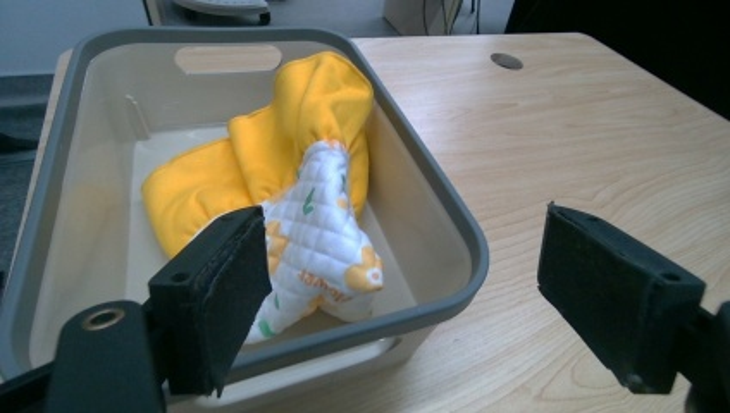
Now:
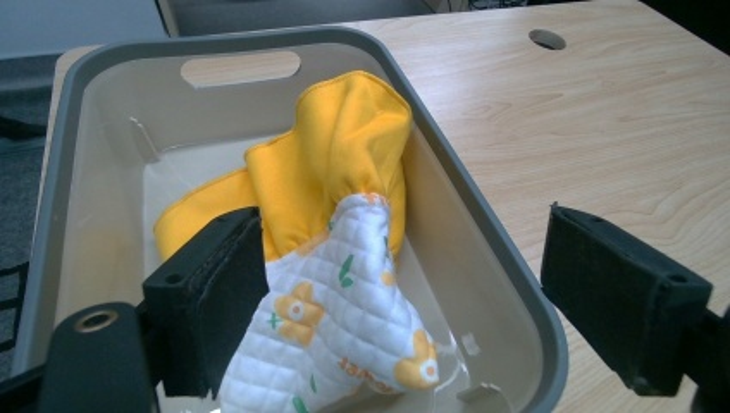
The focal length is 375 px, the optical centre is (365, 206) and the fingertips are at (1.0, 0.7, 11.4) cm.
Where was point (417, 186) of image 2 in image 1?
[379, 157]
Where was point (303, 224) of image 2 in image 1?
[276, 178]
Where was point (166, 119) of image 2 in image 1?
[158, 100]
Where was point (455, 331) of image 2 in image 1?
[406, 277]
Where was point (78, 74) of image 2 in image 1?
[83, 52]
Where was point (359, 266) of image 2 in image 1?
[319, 195]
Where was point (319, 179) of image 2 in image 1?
[290, 137]
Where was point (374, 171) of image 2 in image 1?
[336, 124]
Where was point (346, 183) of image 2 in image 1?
[312, 132]
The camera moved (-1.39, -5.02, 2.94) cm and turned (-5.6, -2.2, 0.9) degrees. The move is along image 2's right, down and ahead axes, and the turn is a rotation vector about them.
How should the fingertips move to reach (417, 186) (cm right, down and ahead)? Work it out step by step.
Match in image 1: (379, 157)
Lens distortion: small
Without the rotation = (379, 157) rotated by (5.6, 2.2, -0.9) degrees = (393, 119)
Parallax in y = 119 − 186 = -67 px
Pixels from centre = 119 − 206 = -87 px
Depth = (focal length × move down − pixels from centre × move ahead) ÷ parallax = (375 × (-5.02) − (-87) × 2.94) ÷ (-67) = (-1882.5 − (-255.78)) ÷ (-67) = -1626.72 ÷ (-67) = 24.3 cm
Right of the camera = (x − centre x) × depth ÷ focal length = (417 − 365) × 24.3 ÷ 375 = 3.4 cm
Down from the camera = (y − centre y) × depth ÷ focal length = (186 − 206) × 24.3 ÷ 375 = -1.3 cm
From the fingertips = (right, down, depth) − fingertips = (3.4, -1.3, 24.3) − (1.0, 0.7, 11.4) = (2.4, -2.0, 12.9) cm
Between the fingers? no
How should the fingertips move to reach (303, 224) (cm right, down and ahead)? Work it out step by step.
Match in image 1: (276, 178)
Lens distortion: small
Without the rotation = (276, 178) rotated by (5.6, 2.2, -0.9) degrees = (289, 142)
Parallax in y = 142 − 224 = -82 px
Pixels from centre = 142 − 206 = -64 px
Depth = (focal length × move down − pixels from centre × move ahead) ÷ parallax = (375 × (-5.02) − (-64) × 2.94) ÷ (-82) = (-1882.5 − (-188.16)) ÷ (-82) = -1694.34 ÷ (-82) = 20.7 cm
Right of the camera = (x − centre x) × depth ÷ focal length = (303 − 365) × 20.7 ÷ 375 = -3.4 cm
Down from the camera = (y − centre y) × depth ÷ focal length = (224 − 206) × 20.7 ÷ 375 = 1.0 cm
From the fingertips = (right, down, depth) − fingertips = (-3.4, 1.0, 20.7) − (1.0, 0.7, 11.4) = (-4.4, 0.3, 9.3) cm
Between the fingers? no
